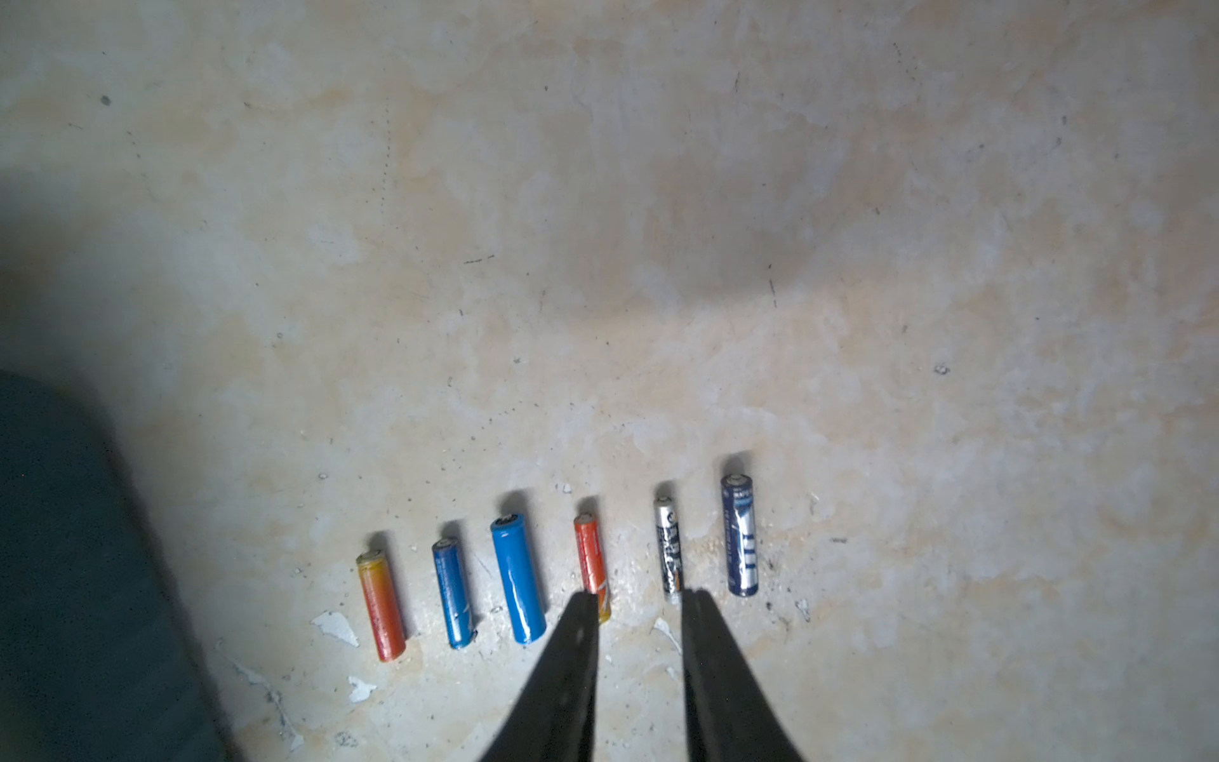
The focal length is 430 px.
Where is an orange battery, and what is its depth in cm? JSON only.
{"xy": [374, 564], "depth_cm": 17.5}
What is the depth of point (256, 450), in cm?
17.6
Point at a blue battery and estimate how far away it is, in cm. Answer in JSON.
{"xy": [510, 538], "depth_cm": 17.5}
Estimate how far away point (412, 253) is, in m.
0.174
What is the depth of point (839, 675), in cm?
20.6
